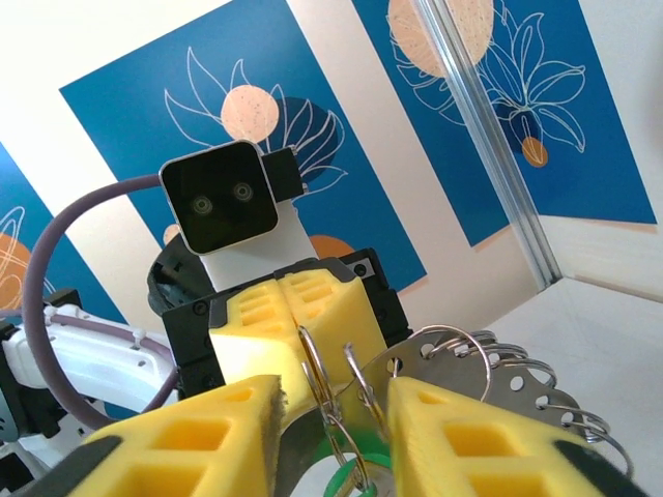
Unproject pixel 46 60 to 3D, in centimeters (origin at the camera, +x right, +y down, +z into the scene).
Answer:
(-46.3, -30.7, 65.8)

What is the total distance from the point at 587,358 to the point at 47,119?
0.930 meters

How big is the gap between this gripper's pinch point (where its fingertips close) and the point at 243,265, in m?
0.097

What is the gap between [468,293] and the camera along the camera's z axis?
0.847 meters

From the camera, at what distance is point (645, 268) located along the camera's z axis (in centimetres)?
63.1

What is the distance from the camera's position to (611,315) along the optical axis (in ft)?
2.119

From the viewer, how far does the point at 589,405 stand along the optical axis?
517mm

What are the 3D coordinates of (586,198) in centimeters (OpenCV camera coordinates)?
(42.6, -8.3, 66.8)

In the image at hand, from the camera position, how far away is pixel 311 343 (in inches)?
3.93

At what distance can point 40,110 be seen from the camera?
666 mm

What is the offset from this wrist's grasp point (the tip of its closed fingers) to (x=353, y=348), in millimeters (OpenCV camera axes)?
(5, -6, 17)

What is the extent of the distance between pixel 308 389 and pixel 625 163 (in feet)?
2.135

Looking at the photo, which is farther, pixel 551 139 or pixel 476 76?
pixel 476 76

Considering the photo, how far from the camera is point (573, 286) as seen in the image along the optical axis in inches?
30.38

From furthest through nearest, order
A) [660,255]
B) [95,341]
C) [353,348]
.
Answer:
[660,255] > [95,341] > [353,348]

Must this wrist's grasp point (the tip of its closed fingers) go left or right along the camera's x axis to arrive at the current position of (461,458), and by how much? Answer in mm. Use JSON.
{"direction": "right", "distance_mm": 18}

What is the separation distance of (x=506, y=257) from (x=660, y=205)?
1.060 feet

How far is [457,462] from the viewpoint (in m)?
0.058

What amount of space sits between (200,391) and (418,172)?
69.8 cm

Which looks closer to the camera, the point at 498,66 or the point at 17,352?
the point at 17,352

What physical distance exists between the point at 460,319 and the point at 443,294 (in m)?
0.068

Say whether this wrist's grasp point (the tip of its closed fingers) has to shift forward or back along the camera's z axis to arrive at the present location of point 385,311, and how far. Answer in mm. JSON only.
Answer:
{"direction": "forward", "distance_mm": 88}

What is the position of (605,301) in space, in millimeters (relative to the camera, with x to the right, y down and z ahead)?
(469, 91, 685)

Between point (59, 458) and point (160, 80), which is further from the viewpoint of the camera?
point (160, 80)

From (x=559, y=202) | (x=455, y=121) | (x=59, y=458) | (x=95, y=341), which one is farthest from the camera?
(x=455, y=121)

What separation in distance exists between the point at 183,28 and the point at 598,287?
86.0 centimetres

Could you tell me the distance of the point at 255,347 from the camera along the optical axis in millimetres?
108
